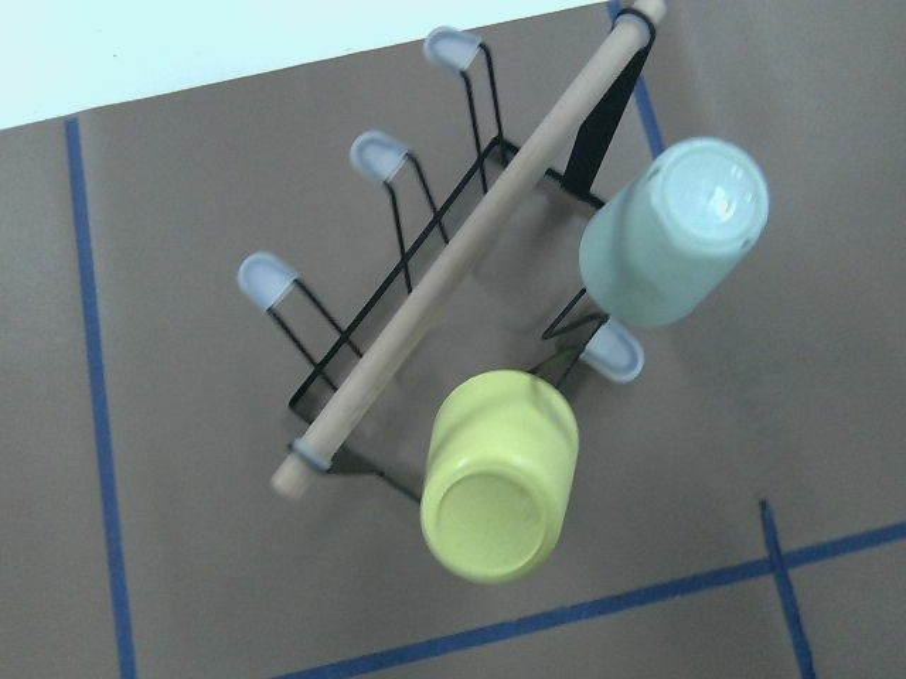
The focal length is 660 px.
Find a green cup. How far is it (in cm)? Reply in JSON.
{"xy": [664, 235], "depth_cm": 26.2}
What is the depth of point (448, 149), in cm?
47.4
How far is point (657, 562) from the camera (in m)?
0.42
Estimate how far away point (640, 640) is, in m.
0.41
